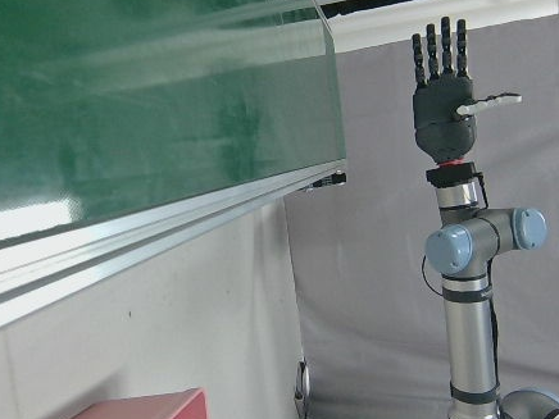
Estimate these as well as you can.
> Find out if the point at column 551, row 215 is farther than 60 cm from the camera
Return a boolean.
True
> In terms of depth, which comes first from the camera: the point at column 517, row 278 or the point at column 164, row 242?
The point at column 164, row 242
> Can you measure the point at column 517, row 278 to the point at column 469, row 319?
~52.5 cm
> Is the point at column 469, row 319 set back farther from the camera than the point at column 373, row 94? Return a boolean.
False
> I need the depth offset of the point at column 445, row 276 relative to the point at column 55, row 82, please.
~89.3 cm
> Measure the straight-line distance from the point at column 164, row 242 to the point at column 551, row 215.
~142.5 cm
